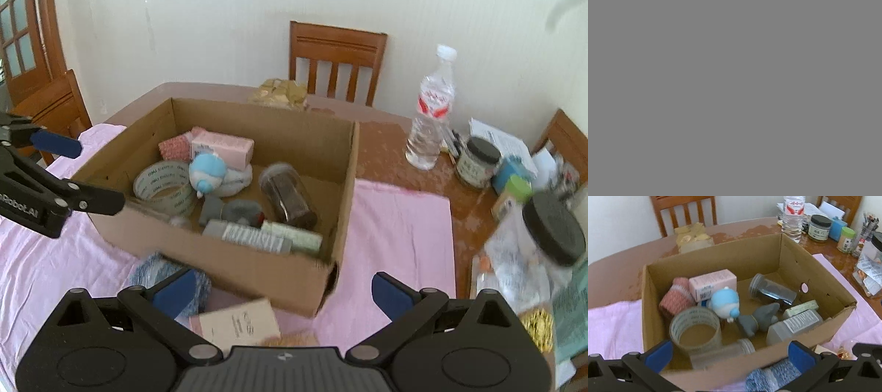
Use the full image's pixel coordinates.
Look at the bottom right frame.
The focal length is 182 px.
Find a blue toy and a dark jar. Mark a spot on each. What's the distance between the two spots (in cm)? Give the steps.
Blue toy: pixel (725, 304), depth ≈ 28.0 cm
Dark jar: pixel (771, 291), depth ≈ 33.3 cm
Gap across the image ≈ 8.8 cm
Depth gap = 33.3 - 28.0 = 5.3 cm
Total distance = √(gap across the image² + depth gap²) = √(8.8² + 5.3²) = 10.3 cm
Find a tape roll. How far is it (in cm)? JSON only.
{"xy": [695, 328], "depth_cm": 33.0}
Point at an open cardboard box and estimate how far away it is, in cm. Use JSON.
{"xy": [818, 272], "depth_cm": 29.2}
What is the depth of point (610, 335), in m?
0.317
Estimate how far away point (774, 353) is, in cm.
20.7
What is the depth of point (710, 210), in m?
1.043
